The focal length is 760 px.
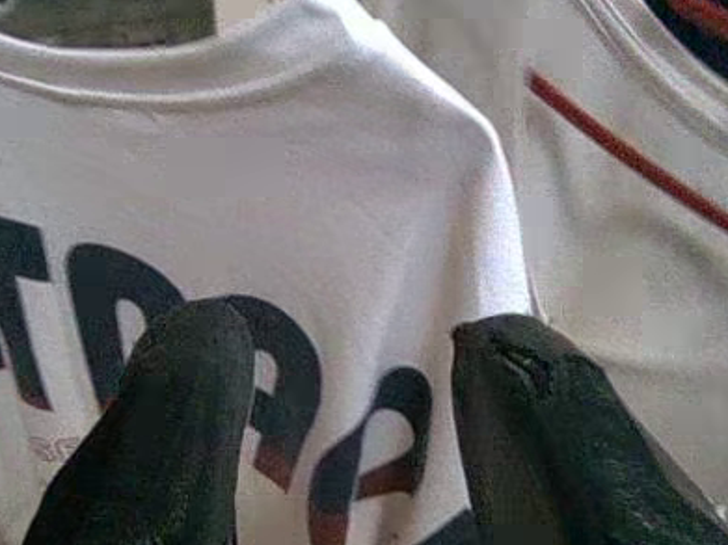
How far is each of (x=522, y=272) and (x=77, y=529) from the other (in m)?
0.20

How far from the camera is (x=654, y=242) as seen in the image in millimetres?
361

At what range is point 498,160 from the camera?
8.77 inches

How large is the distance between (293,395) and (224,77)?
0.14 metres

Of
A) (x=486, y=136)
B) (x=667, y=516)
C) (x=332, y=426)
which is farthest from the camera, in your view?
(x=332, y=426)

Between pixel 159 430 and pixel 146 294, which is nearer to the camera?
pixel 159 430

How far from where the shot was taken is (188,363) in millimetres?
81

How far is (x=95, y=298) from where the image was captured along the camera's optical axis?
0.33 meters

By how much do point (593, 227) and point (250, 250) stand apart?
0.602 ft

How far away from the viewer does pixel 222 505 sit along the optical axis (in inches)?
2.93

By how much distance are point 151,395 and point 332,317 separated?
7.98 inches

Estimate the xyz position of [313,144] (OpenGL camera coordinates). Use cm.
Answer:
(-1.6, 4.0, -23.7)

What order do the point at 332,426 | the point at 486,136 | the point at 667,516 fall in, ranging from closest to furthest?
the point at 667,516
the point at 486,136
the point at 332,426

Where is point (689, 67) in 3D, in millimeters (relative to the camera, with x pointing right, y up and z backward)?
(131, 83, -321)

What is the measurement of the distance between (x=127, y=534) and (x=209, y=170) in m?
0.21

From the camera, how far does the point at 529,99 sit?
0.37 metres

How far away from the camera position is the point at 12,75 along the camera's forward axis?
0.27m

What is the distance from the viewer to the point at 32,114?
27.6cm

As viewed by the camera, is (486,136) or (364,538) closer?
(486,136)

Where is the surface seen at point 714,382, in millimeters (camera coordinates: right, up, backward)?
(164, -52, -372)

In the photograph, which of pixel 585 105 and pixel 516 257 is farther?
pixel 585 105

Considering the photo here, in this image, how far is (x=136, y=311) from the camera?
12.77 inches

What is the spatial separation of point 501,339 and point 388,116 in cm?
14.3
